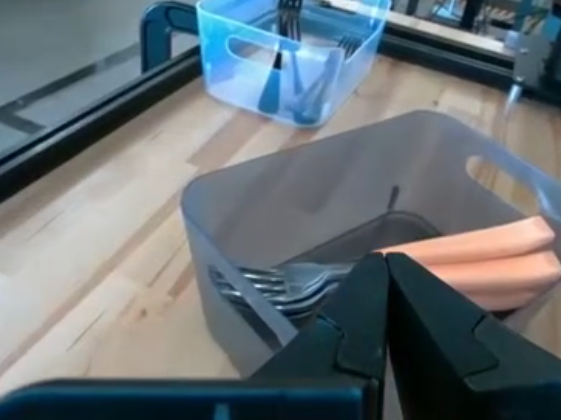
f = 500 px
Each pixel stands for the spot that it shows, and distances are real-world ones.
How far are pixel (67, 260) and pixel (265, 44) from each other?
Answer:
About 9 inches
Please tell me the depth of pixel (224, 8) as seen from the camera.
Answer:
About 19 inches
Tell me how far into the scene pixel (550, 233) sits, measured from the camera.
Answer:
About 11 inches
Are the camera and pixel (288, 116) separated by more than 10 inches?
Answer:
Yes
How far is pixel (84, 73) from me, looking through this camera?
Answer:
About 93 inches
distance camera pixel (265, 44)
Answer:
About 17 inches
